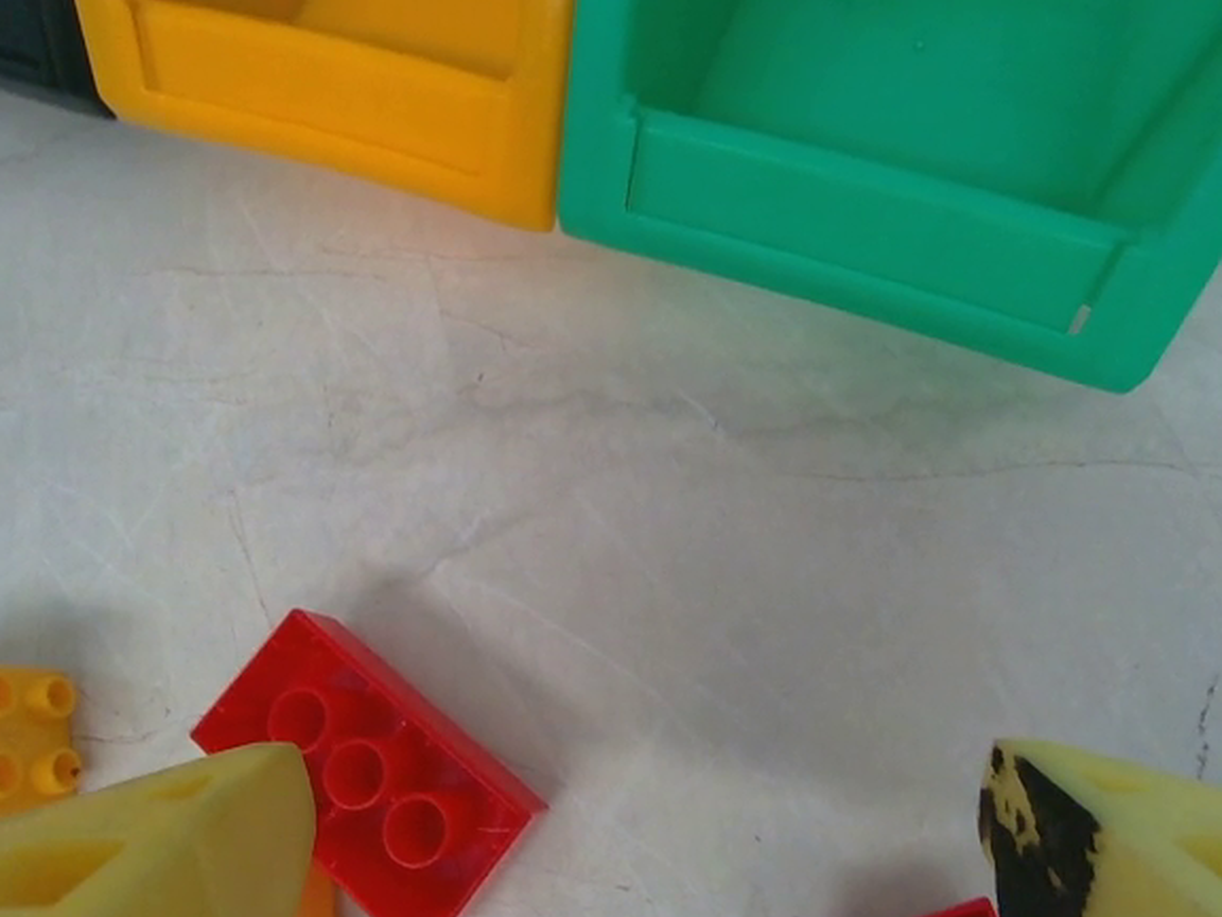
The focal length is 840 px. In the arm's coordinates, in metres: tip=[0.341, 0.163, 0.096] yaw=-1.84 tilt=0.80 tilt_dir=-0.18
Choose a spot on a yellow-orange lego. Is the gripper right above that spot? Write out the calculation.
Yellow-orange lego: at (20, 765)
Spot straight below the gripper: (681, 775)
Gap right in the image ≈ -0.134 m
Gap up in the image ≈ 0.002 m
Image right, in the arm's axes = (cos(yaw), sin(yaw)) = (cos(-1.84), sin(-1.84)) = (-0.266, -0.964)
Image up, in the arm's axes = (-sin(yaw), cos(yaw)) = (0.964, -0.266)
Move = gap right × image right + gap up × image up = -0.134 × (-0.266, -0.964) + 0.002 × (0.964, -0.266) = (0.038, 0.129) m
New position = tip + move = (0.341, 0.163) + (0.038, 0.129) = (0.379, 0.292) m
Distance to move = √(0.038² + 0.129²) = 0.134 m
Lined up (within 0.02 m)? 0.134 ≥ 0.02, so no
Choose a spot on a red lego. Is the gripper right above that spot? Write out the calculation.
Red lego: at (421, 814)
Spot straight below the gripper: (681, 775)
Gap right in the image ≈ -0.049 m
Gap up in the image ≈ -0.006 m
Image right, in the arm's axes = (cos(yaw), sin(yaw)) = (cos(-1.84), sin(-1.84)) = (-0.266, -0.964)
Image up, in the arm's axes = (-sin(yaw), cos(yaw)) = (0.964, -0.266)
Move = gap right × image right + gap up × image up = -0.049 × (-0.266, -0.964) + (-0.006) × (0.964, -0.266) = (0.007, 0.049) m
New position = tip + move = (0.341, 0.163) + (0.007, 0.049) = (0.348, 0.212) m
Distance to move = √(0.007² + 0.049²) = 0.049 m
Lined up (within 0.02 m)? 0.049 ≥ 0.02, so no
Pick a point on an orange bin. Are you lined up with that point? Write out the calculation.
Orange bin: at (412, 75)
Spot straight below the gripper: (681, 775)
Gap right in the image ≈ -0.050 m
Gap up in the image ≈ 0.140 m
Image right, in the arm's axes = (cos(yaw), sin(yaw)) = (cos(-1.84), sin(-1.84)) = (-0.266, -0.964)
Image up, in the arm's axes = (-sin(yaw), cos(yaw)) = (0.964, -0.266)
Move = gap right × image right + gap up × image up = -0.050 × (-0.266, -0.964) + 0.140 × (0.964, -0.266) = (0.148, 0.011) m
New position = tip + move = (0.341, 0.163) + (0.148, 0.011) = (0.489, 0.174) m
Distance to move = √(0.148² + 0.011²) = 0.148 m
Lined up (within 0.02 m)? 0.148 ≥ 0.02, so no
